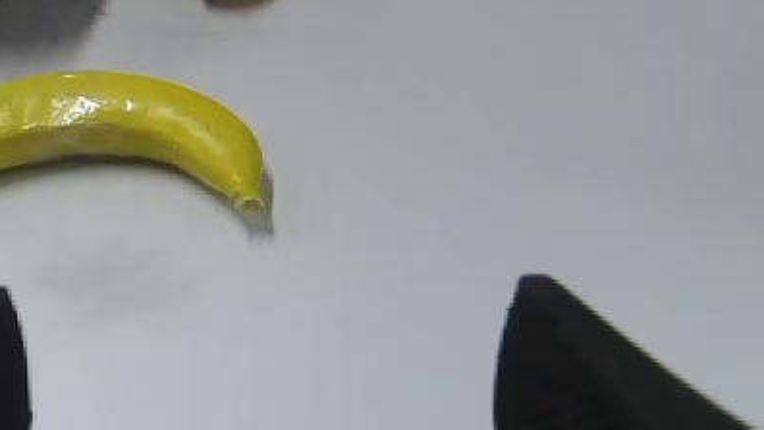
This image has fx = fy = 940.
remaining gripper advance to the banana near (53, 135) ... 0.289m
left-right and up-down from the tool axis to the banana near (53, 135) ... 0.090m left, then 0.089m down
